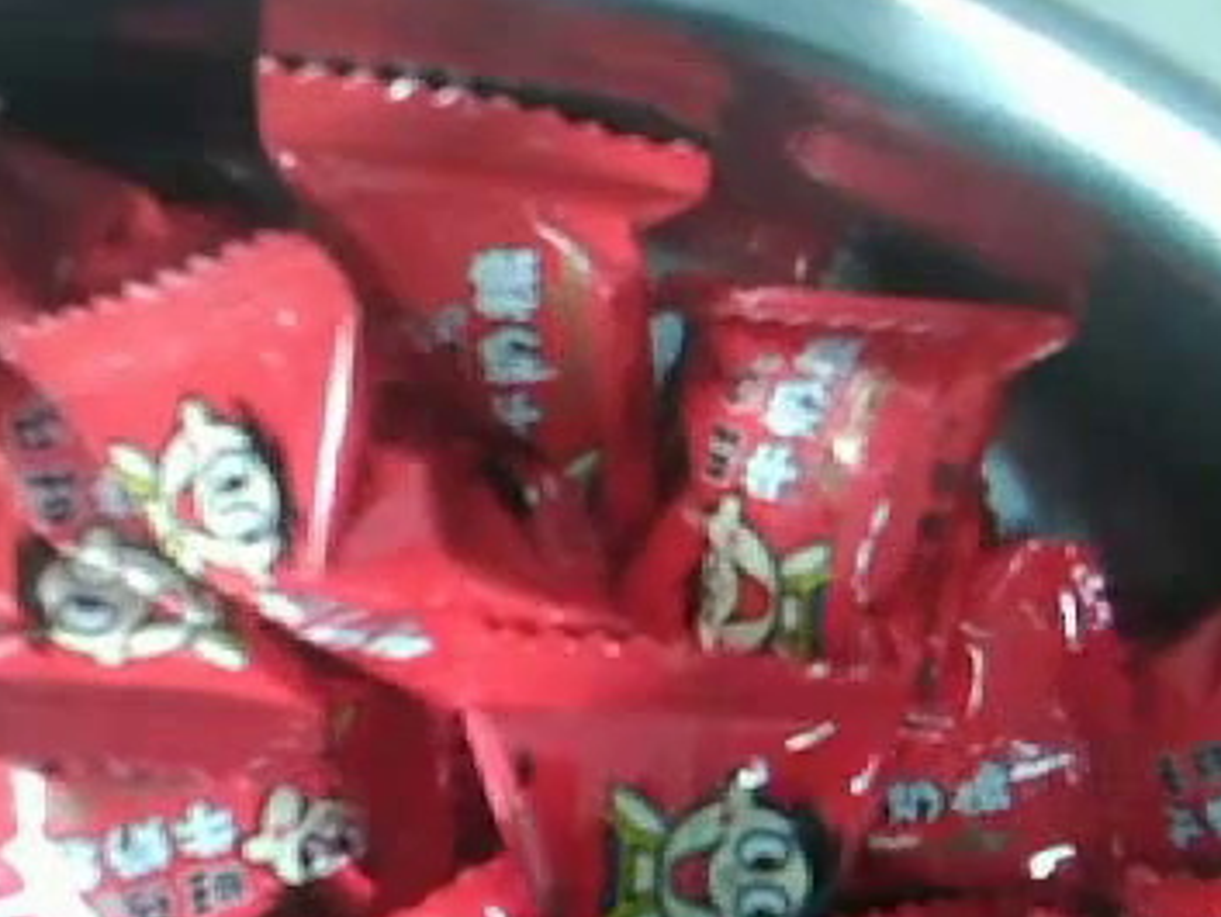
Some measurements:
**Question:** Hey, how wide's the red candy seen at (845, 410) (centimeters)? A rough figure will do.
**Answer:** 2

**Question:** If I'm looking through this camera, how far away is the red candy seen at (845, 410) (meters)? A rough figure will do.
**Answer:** 0.12

